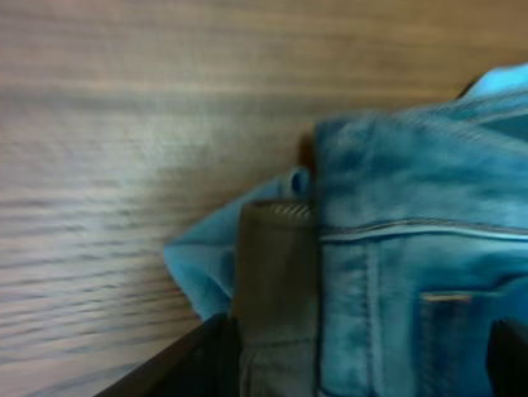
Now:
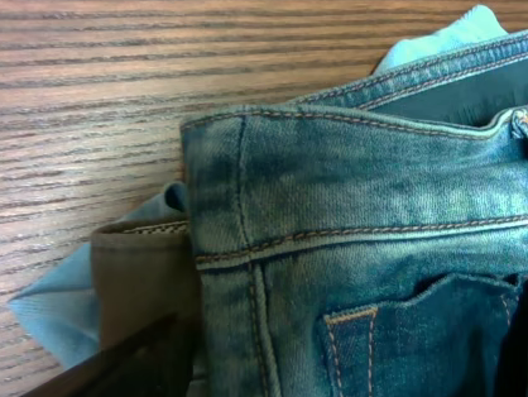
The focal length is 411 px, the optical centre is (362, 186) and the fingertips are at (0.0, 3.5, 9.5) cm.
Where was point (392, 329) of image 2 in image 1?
[474, 315]
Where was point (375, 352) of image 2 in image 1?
[459, 333]
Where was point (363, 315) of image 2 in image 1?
[451, 298]
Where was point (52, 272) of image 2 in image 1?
[194, 228]
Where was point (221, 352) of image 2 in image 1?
[335, 307]
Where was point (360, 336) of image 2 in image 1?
[449, 317]
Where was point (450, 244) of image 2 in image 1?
[527, 248]
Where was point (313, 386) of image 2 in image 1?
[406, 350]
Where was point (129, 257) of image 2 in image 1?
[266, 226]
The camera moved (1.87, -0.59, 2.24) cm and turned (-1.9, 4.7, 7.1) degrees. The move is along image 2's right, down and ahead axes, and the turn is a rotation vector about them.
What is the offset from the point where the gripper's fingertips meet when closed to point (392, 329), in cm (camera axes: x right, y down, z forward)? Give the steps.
Same point in image 1: (474, 315)
Lens distortion: small
Without the rotation = (474, 315) rotated by (1.9, -4.7, -7.1) degrees = (451, 286)
Disparity in x = 451 - 392 = 59 px
Pixels from centre = 451 - 362 = 89 px
Depth = (focal length * move right - pixels from centre * move ahead) / disparity = (411 * 1.87 - 89 * 2.24) / 59 = (768.57 - 199.36) / 59 = 569.21 / 59 = 9.6 cm
Right of the camera = (x - centre x) * depth / focal length = (392 - 362) * 9.6 / 411 = 0.7 cm
Down from the camera = (y - centre y) * depth / focal length = (329 - 186) * 9.6 / 411 = 3.3 cm
From the fingertips = (right, down, depth) - fingertips = (0.7, 3.3, 9.6) - (0.0, 3.5, 9.5) = (0.7, -0.2, 0.1) cm
Between the fingers? yes
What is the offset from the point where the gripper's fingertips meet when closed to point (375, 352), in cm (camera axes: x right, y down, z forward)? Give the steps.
Same point in image 1: (459, 333)
Lens distortion: small
Without the rotation = (459, 333) rotated by (1.9, -4.7, -7.1) degrees = (439, 305)
Disparity in x = 439 - 375 = 64 px
Pixels from centre = 439 - 362 = 77 px
Depth = (focal length * move right - pixels from centre * move ahead) / disparity = (411 * 1.87 - 77 * 2.24) / 64 = (768.57 - 172.48) / 64 = 596.09 / 64 = 9.3 cm
Right of the camera = (x - centre x) * depth / focal length = (375 - 362) * 9.3 / 411 = 0.3 cm
Down from the camera = (y - centre y) * depth / focal length = (352 - 186) * 9.3 / 411 = 3.8 cm
From the fingertips = (right, down, depth) - fingertips = (0.3, 3.8, 9.3) - (0.0, 3.5, 9.5) = (0.3, 0.3, -0.2) cm
Between the fingers? yes
